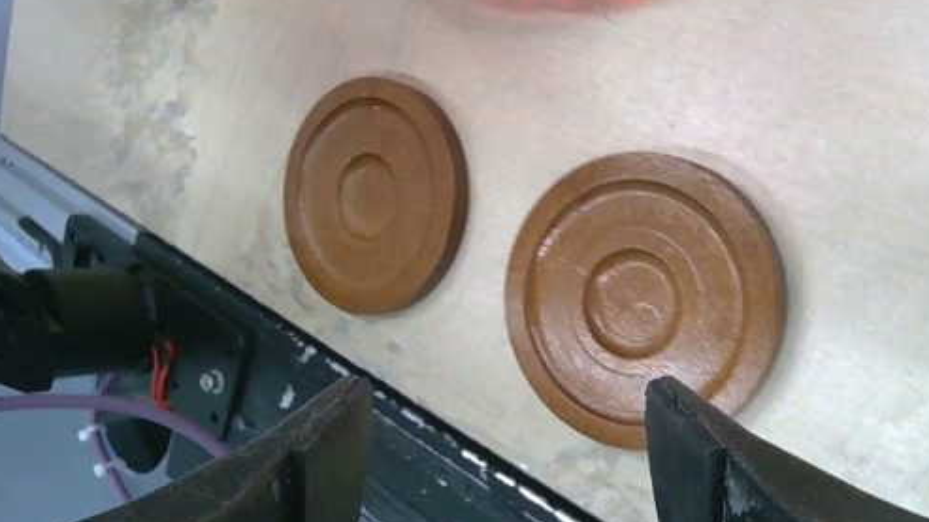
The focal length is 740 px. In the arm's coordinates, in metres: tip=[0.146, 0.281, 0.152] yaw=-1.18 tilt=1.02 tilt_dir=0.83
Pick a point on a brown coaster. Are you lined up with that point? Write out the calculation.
Brown coaster: at (645, 266)
Going straight down, the gripper lands at: (722, 355)
Offset right in the image ≈ -0.030 m
Offset up in the image ≈ 0.032 m
Image right, in the arm's axes = (cos(yaw), sin(yaw)) = (cos(-1.18), sin(-1.18)) = (0.381, -0.925)
Image up, in the arm's axes = (-sin(yaw), cos(yaw)) = (0.925, 0.381)
Move = offset right · image right + offset up · image up = -0.030 · (0.381, -0.925) + 0.032 · (0.925, 0.381) = (0.018, 0.040) m
Target = tip + move = (0.146, 0.281) + (0.018, 0.040) = (0.164, 0.321) m
Distance to move = √(0.018² + 0.040²) = 0.044 m
Lined up (within 0.02 m)? 0.044 ≥ 0.02, so no
